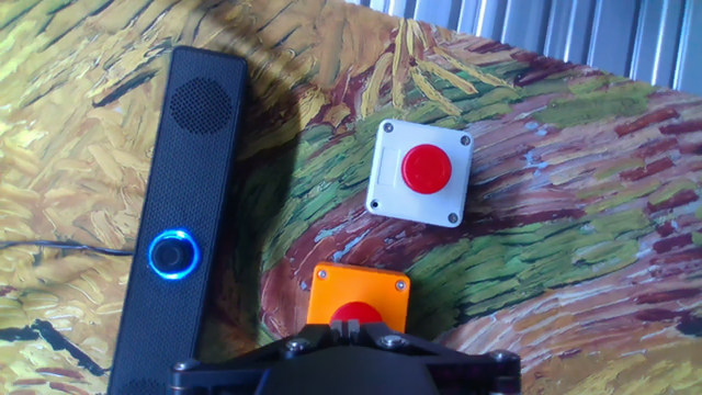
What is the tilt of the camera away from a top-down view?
3 degrees
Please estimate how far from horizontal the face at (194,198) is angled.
3 degrees
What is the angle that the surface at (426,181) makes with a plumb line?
84 degrees
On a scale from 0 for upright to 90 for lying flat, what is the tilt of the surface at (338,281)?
86 degrees
